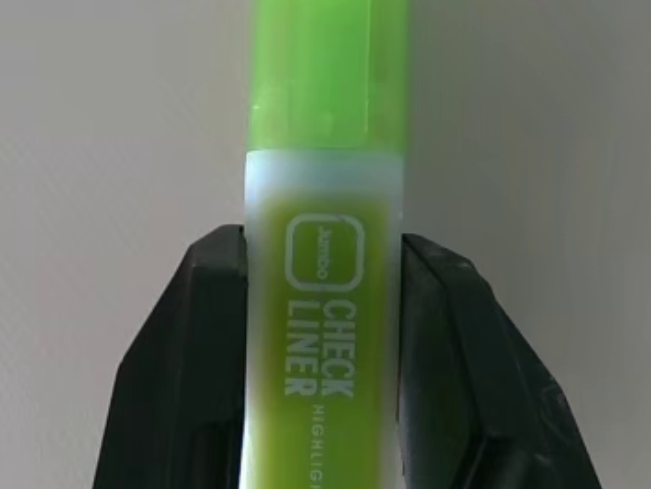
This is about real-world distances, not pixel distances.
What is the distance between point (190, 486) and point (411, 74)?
8.4 cm

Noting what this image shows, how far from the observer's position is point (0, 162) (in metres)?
0.13

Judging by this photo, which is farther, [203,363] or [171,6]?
[171,6]

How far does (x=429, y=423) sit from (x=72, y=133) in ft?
0.27

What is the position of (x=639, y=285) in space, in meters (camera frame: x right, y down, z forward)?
(0.052, 0.007, 0.126)

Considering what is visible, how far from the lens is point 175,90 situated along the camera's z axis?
0.13 meters

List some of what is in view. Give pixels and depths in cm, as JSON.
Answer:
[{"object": "highlighter", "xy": [320, 245], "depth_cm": 10.4}]

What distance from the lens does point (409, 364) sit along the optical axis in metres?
0.10

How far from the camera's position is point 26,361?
129 millimetres

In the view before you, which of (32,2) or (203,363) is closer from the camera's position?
(203,363)

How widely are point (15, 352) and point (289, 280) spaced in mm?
59

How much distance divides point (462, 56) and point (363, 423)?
0.217ft

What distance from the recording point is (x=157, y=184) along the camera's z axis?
5.10 inches

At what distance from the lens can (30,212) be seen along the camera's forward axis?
13.0 cm

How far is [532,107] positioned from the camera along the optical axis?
0.13 meters

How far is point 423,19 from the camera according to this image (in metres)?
0.13

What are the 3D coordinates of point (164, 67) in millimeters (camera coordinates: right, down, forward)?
(-29, -32, 130)

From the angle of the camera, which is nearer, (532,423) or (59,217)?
(532,423)
